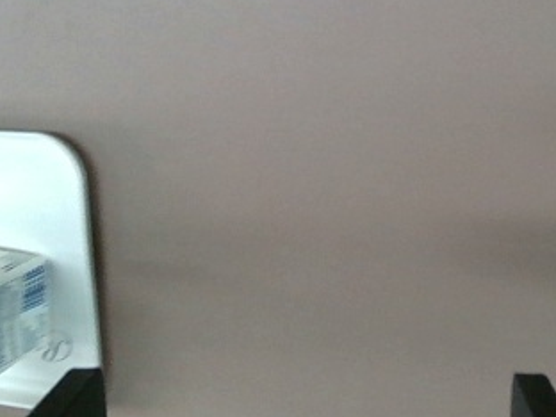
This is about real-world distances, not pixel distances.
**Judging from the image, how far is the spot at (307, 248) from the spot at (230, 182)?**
0.068m

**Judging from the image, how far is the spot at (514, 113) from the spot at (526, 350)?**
0.154m

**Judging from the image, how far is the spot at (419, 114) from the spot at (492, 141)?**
0.047m

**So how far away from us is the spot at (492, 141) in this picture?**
0.404m

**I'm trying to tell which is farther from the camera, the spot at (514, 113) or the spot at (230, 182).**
the spot at (230, 182)

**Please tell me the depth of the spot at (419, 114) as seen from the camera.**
0.414m

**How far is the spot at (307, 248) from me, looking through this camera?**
0.468m

